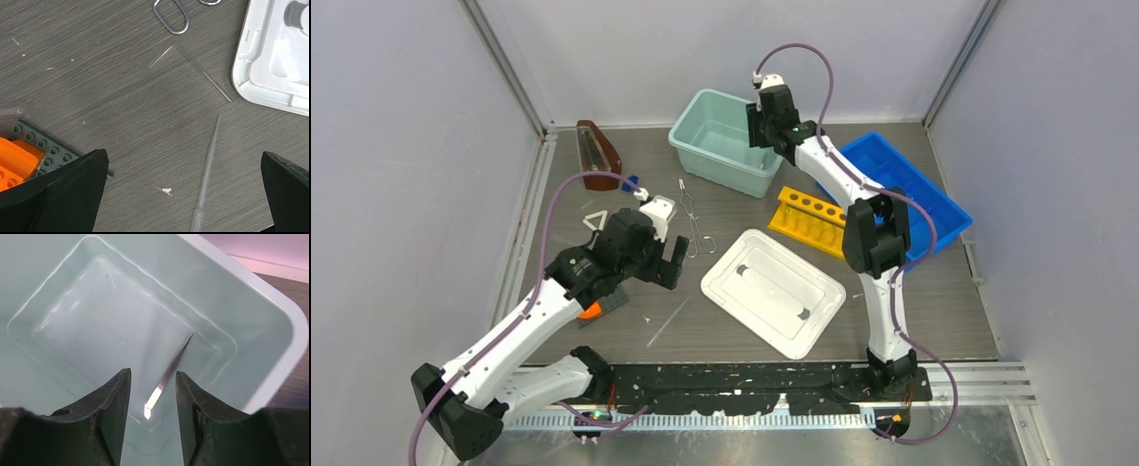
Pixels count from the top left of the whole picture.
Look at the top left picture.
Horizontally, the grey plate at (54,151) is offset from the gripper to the left.
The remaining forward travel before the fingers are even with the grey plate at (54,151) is 9 centimeters.
